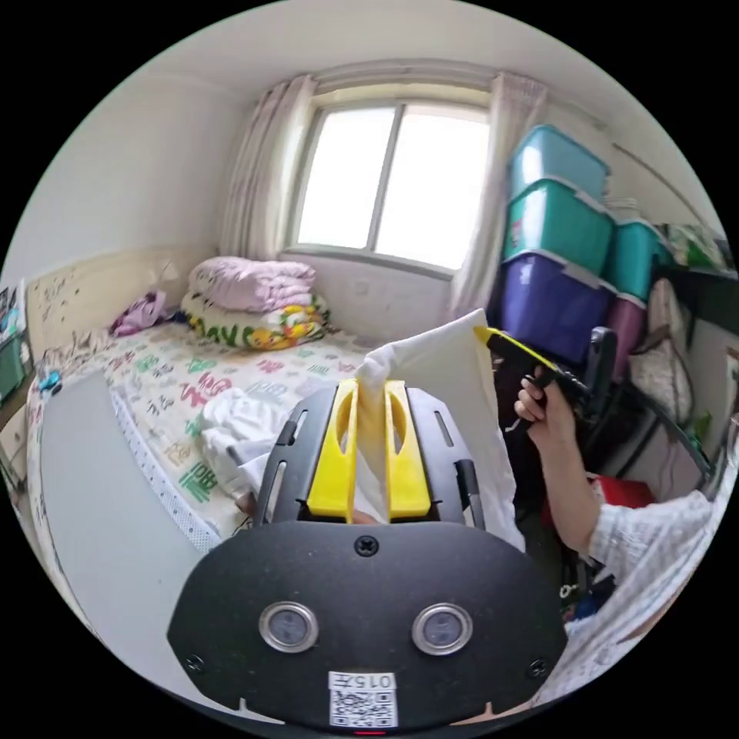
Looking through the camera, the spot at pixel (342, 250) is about 144.9 cm away.
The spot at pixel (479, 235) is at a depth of 87.8 cm.
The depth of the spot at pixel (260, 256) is 140.9 cm.
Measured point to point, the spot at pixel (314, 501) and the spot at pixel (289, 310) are 116.7 cm apart.
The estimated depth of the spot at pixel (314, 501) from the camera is 6.1 cm.
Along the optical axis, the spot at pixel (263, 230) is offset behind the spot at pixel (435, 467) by 123.5 cm.
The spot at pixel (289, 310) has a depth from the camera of 107.7 cm.
